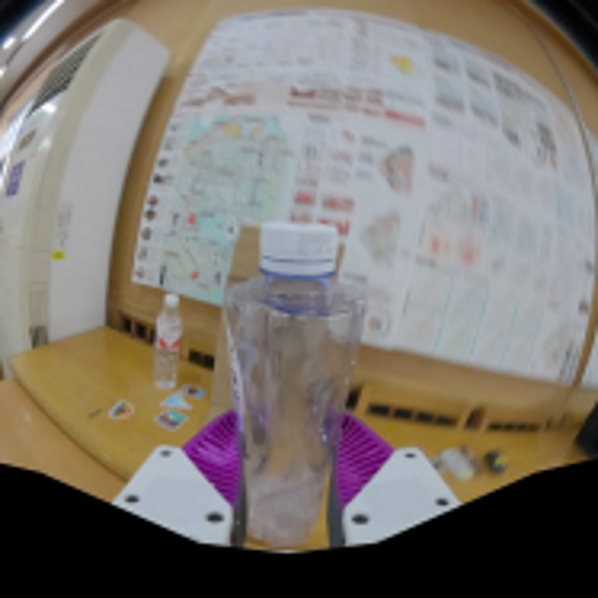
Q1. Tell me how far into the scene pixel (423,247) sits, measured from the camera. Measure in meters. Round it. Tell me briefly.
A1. That's 0.67 metres.

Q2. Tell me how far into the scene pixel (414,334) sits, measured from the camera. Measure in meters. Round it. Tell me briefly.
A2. I'd say 0.70 metres.

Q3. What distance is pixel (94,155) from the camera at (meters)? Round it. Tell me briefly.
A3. I'd estimate 0.58 metres.

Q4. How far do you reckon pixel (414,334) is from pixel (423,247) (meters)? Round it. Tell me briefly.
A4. Roughly 0.23 metres.

